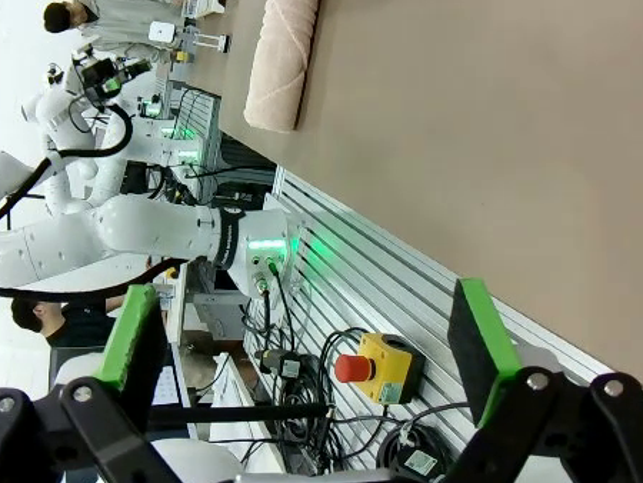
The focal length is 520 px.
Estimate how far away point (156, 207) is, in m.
0.96
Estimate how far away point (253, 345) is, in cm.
114.4
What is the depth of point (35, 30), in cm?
444.7
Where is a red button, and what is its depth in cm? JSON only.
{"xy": [347, 367], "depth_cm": 62.0}
